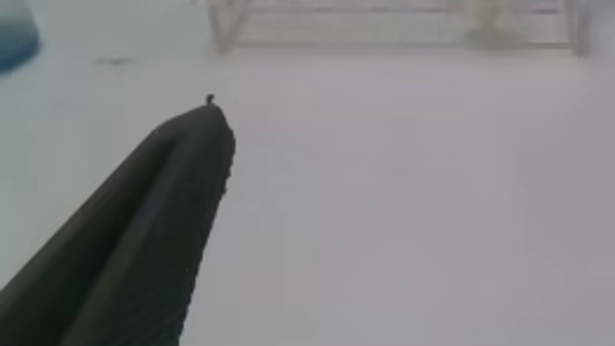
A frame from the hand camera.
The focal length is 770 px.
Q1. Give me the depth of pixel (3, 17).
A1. 50.3 centimetres

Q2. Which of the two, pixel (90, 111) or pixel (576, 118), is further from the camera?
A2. pixel (90, 111)

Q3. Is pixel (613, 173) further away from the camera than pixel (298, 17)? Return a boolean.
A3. false

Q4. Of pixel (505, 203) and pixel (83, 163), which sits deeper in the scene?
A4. pixel (83, 163)

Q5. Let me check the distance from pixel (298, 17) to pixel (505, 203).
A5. 20.6 centimetres

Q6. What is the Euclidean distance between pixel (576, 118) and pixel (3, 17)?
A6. 34.7 centimetres

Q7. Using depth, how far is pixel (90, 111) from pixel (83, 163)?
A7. 5.0 centimetres

